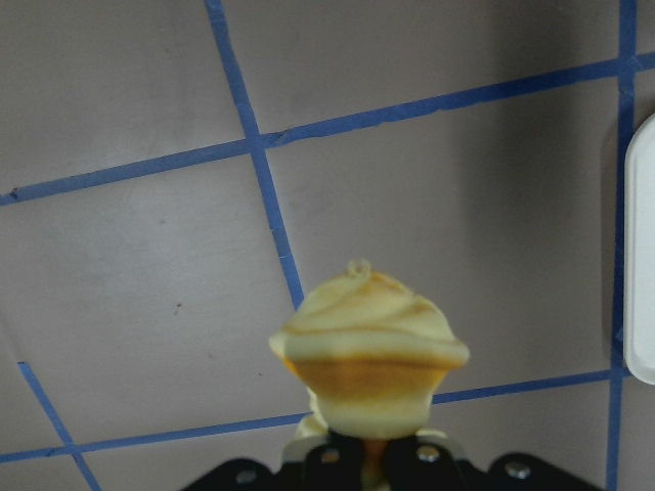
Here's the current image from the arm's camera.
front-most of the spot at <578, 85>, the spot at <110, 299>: The spot at <578, 85>.
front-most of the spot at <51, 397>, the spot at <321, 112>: The spot at <321, 112>.
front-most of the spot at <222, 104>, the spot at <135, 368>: The spot at <222, 104>.
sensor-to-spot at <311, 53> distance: 11.6 inches.
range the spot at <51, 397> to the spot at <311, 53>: 14.4 inches.
